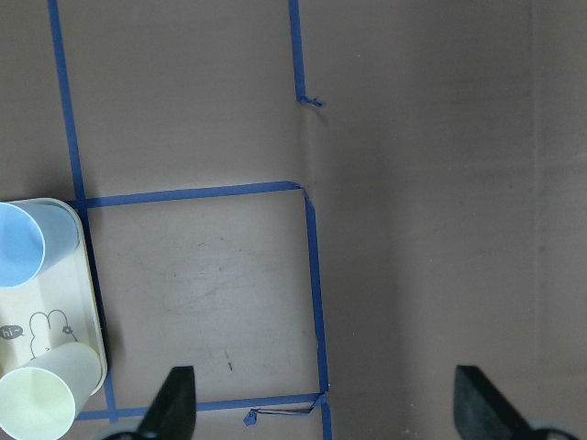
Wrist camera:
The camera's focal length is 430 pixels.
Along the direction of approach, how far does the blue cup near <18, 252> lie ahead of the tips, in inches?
About 10.5 in along the axis.
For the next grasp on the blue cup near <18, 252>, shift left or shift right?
Looks like left.
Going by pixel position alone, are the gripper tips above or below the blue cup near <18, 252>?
The gripper tips appear below the blue cup near <18, 252> in the picture.
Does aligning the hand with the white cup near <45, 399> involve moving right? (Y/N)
N
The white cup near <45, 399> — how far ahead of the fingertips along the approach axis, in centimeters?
It's 26.8 cm.
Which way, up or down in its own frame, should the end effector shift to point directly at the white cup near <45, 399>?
Go down.
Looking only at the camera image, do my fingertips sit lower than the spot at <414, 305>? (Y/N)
Y.
